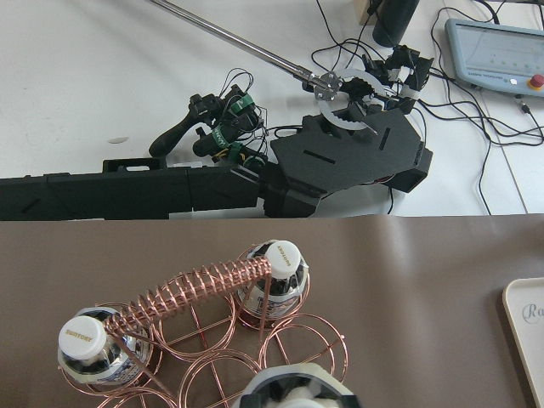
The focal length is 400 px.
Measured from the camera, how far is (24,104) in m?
0.757

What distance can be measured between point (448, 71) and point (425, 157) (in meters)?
0.400

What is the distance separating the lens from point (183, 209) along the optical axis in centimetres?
64.5

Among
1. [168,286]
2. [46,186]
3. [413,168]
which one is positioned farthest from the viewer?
[413,168]

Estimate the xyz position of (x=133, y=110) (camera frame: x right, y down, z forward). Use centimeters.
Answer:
(-27.4, -19.0, 78.2)

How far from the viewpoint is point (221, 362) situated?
19.44 inches

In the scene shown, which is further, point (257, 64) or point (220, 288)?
point (257, 64)

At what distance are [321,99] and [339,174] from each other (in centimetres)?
14.9

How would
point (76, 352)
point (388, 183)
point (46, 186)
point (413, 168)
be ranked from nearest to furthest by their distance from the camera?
point (76, 352) < point (46, 186) < point (413, 168) < point (388, 183)

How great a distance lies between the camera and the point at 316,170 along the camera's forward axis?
610 millimetres

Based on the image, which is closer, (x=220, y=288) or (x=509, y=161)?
(x=220, y=288)

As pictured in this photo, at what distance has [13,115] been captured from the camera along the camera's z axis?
29.27 inches

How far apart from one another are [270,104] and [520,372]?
628mm

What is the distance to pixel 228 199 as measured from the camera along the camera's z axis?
63.7cm

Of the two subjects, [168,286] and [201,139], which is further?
[201,139]

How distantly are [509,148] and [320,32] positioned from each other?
1.636ft

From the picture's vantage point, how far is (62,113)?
0.759 meters

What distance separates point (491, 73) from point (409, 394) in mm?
750

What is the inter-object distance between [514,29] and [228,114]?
2.607 ft

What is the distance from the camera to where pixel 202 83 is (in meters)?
0.832

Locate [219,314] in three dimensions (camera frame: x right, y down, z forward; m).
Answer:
(-0.069, 0.142, 0.520)

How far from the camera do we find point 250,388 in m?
0.188

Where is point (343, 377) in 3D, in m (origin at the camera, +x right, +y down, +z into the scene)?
(0.090, 0.217, 0.501)
